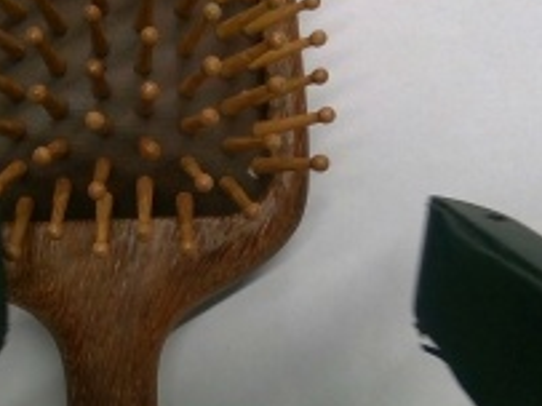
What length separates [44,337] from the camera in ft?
0.388

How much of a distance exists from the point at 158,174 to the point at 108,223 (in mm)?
12

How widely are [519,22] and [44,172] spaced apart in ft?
0.403

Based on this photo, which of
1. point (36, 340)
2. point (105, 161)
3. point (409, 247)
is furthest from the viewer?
point (409, 247)

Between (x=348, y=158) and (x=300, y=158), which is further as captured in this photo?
(x=348, y=158)

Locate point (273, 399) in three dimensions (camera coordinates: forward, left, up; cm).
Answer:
(12.6, 0.0, -4.2)

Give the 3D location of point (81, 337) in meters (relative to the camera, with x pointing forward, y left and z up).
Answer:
(0.105, 0.036, -0.026)

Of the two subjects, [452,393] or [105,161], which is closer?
[105,161]

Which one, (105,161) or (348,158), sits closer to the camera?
(105,161)

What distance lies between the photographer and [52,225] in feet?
0.310

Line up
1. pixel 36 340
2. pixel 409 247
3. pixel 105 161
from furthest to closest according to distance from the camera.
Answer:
pixel 409 247 > pixel 36 340 > pixel 105 161

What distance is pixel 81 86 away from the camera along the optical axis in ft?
0.310

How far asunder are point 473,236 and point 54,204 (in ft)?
0.213

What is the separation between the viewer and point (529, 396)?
77 millimetres

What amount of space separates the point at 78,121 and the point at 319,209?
6.2 centimetres

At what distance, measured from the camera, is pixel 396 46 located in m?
0.148

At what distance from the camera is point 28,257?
9.3 cm

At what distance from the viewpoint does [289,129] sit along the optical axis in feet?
0.345

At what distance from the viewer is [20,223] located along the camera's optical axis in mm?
90

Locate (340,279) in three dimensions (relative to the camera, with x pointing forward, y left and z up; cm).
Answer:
(13.4, -1.5, -1.7)

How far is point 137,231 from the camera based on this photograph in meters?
0.108

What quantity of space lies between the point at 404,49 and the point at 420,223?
0.042 meters

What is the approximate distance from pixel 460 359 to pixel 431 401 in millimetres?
48
